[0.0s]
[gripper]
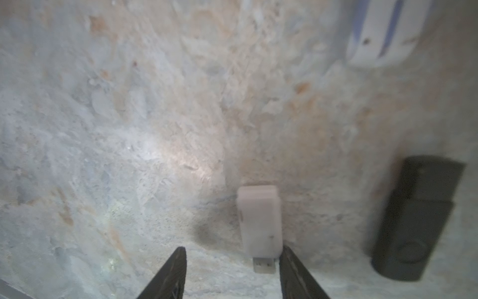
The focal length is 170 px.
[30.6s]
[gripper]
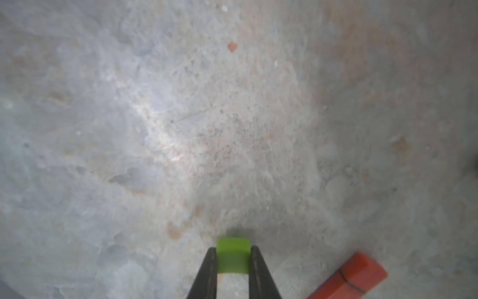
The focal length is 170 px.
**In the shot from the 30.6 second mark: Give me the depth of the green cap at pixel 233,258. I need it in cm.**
8.7 centimetres

